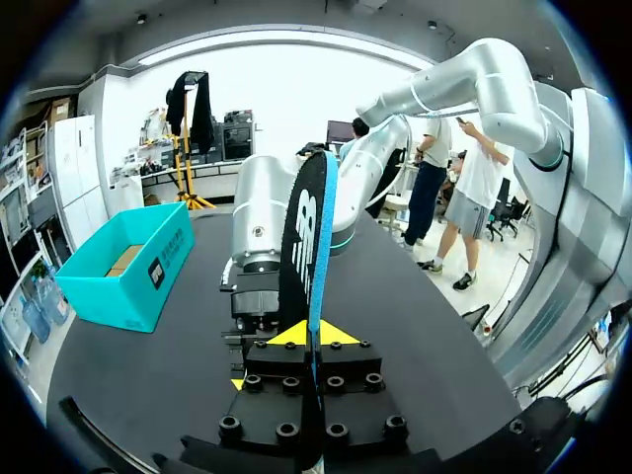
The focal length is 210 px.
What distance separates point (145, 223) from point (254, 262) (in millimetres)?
554

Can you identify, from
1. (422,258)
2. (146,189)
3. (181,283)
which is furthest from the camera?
(146,189)

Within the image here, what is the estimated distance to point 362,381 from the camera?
0.220ft

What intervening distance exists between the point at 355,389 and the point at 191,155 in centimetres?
282.4

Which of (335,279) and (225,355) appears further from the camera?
(335,279)

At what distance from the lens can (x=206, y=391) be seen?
0.746 feet

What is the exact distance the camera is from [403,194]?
8.766 ft

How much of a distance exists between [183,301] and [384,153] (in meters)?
0.585

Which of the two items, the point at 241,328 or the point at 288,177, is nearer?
the point at 241,328

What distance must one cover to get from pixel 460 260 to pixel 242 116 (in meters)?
3.099

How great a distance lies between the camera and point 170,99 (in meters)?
1.395

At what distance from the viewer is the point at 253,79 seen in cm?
211.2

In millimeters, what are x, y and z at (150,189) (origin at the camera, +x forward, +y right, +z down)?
(2412, -2527, -814)

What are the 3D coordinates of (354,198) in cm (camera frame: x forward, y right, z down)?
(36.5, 7.1, -7.7)

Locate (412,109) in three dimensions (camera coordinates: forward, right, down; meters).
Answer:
(0.375, 0.227, -0.309)

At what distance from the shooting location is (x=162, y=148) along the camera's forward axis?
2222 mm

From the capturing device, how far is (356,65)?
86.70 inches

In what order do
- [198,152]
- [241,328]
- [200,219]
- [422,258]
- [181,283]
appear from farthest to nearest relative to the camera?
[198,152]
[422,258]
[200,219]
[181,283]
[241,328]

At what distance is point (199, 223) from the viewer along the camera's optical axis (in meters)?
0.713

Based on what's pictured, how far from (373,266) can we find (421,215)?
170.4cm

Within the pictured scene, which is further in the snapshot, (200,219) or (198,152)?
(198,152)

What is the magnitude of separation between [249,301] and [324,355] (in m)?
0.144

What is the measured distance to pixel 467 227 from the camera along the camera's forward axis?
1362 mm
